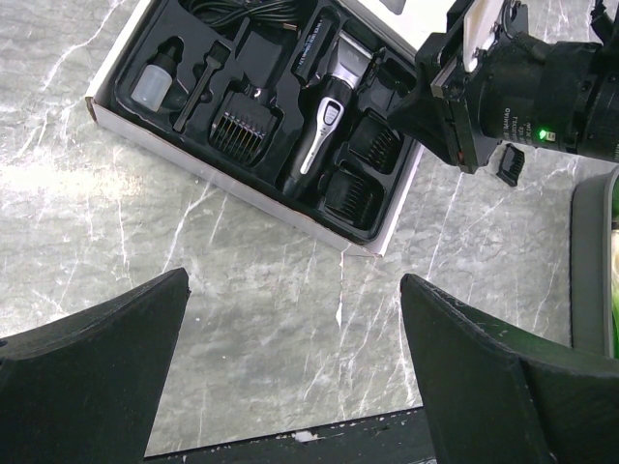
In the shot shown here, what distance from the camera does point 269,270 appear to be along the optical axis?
1.233ft

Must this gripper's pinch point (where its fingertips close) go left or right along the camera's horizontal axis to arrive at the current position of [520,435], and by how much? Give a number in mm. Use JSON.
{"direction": "right", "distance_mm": 44}

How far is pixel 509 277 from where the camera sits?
0.523 m

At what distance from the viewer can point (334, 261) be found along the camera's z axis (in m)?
0.408

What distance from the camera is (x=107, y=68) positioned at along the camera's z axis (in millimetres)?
264

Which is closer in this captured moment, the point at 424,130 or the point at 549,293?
the point at 424,130

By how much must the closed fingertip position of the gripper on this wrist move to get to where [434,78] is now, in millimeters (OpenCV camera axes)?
(78, -107, 66)

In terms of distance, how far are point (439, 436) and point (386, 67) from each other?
367 millimetres

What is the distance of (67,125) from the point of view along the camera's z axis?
30.5 cm

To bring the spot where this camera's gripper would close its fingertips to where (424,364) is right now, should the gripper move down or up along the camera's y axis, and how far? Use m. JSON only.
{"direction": "down", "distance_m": 0.024}

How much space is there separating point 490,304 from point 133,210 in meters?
0.451

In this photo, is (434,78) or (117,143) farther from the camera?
(117,143)

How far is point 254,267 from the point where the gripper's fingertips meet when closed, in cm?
22.6

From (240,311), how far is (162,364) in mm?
242

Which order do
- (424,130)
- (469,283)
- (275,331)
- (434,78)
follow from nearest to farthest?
(434,78) < (424,130) < (275,331) < (469,283)

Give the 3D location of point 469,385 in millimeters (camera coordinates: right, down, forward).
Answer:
(37, 34, 85)

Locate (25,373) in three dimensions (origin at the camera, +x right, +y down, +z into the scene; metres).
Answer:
(-0.049, 0.024, 0.064)

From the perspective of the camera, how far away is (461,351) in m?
0.090

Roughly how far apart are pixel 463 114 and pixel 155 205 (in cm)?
25.6

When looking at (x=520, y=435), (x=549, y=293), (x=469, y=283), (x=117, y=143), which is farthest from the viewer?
(x=549, y=293)

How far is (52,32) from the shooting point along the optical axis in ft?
0.989

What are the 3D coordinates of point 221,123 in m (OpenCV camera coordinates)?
(-0.071, -0.091, 0.309)

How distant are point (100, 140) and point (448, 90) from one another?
0.897 feet

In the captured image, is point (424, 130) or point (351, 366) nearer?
point (424, 130)

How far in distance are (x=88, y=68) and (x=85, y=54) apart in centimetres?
1.1

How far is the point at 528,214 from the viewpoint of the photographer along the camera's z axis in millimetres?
543

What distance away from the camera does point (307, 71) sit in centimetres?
34.2
